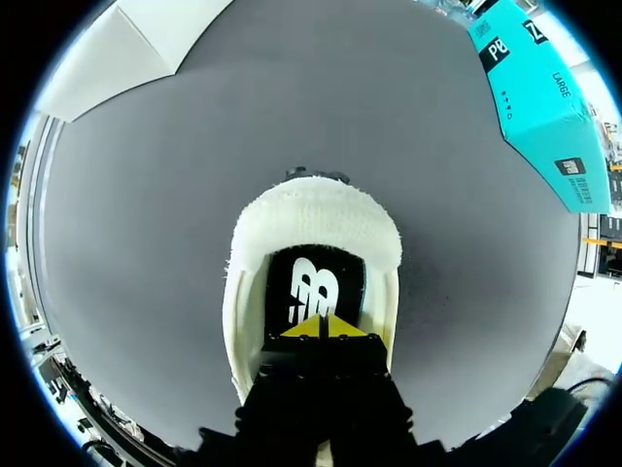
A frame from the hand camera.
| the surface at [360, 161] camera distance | 15.4 cm |
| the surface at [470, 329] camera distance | 18.3 cm |
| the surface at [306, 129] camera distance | 14.7 cm |
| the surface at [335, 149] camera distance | 15.1 cm |
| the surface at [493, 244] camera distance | 17.6 cm |
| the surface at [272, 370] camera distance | 6.1 cm |
